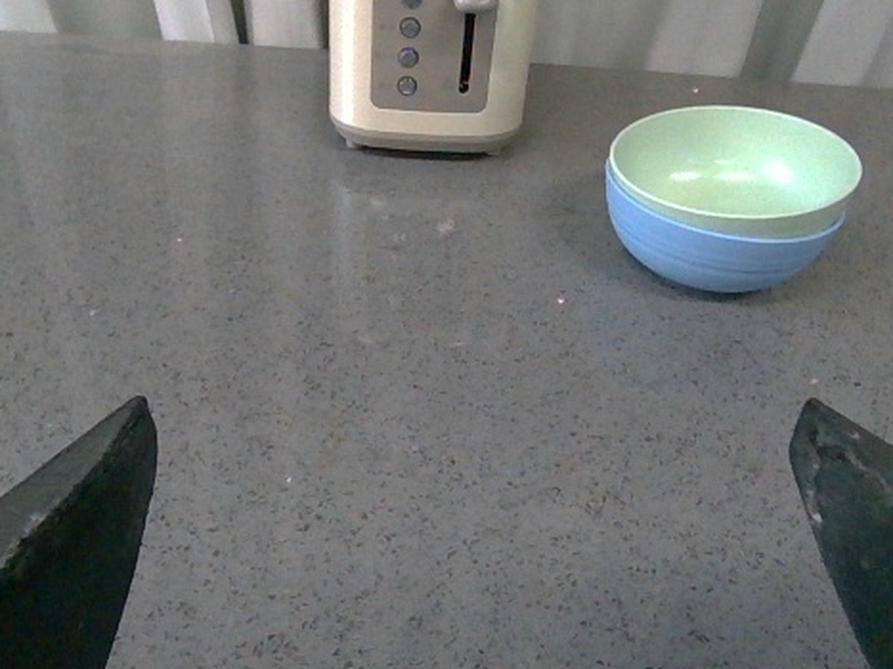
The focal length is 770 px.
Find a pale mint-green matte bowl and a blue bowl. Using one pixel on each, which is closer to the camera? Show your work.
Pale mint-green matte bowl: at (750, 172), depth ≈ 49.9 cm
Blue bowl: at (691, 255), depth ≈ 41.6 cm
Comparison: 41.6 < 49.9
Answer: blue bowl
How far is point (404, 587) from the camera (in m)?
0.28
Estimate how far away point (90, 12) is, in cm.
82.4
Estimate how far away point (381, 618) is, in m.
0.27
